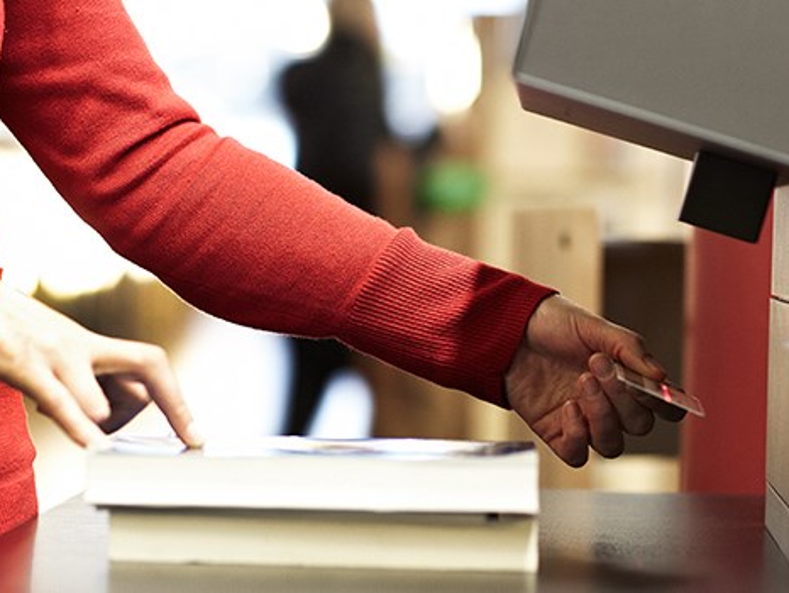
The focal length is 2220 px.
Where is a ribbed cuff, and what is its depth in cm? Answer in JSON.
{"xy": [444, 315], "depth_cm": 126.6}
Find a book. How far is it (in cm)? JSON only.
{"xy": [317, 475], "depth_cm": 102.4}
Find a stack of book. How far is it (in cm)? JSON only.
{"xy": [320, 502], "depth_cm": 102.5}
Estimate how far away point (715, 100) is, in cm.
99.2
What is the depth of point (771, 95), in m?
0.994
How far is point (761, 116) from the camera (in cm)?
99.5
